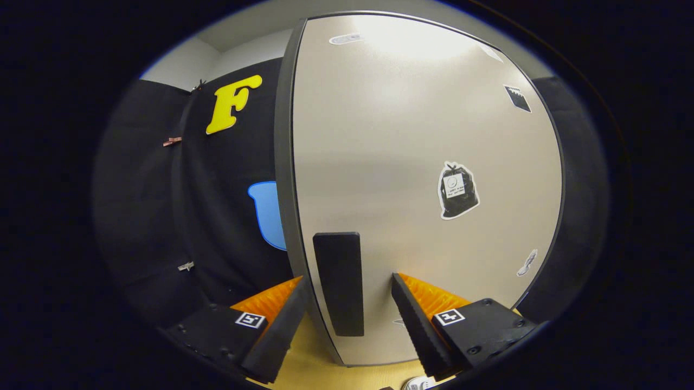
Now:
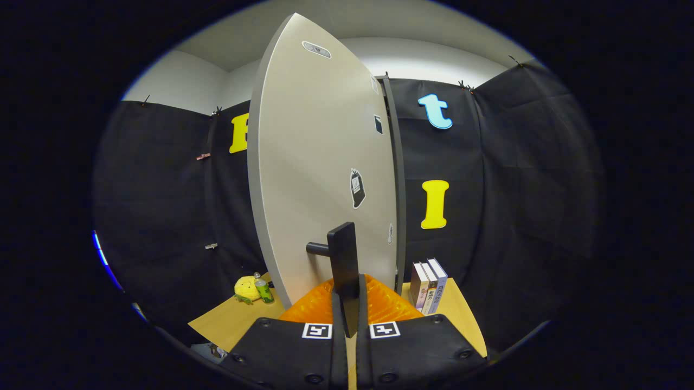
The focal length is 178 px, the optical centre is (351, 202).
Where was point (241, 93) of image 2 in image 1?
[232, 64]
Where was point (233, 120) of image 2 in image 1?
[217, 91]
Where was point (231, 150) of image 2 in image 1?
[208, 131]
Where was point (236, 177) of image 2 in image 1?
[213, 169]
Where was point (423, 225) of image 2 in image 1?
hidden
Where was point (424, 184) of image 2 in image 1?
hidden
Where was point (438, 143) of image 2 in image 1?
hidden
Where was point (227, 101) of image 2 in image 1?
[214, 74]
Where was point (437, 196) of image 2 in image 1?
hidden
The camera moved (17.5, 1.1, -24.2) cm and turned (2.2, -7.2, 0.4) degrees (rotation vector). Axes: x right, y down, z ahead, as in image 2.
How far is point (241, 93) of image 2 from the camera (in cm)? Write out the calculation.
Same point in image 1: (232, 64)
Lens distortion: too large to triangulate
Estimated depth ≈ 88.8 cm
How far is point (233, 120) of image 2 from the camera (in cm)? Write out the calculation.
Same point in image 1: (217, 91)
Lens distortion: too large to triangulate
Estimated depth ≈ 88.7 cm
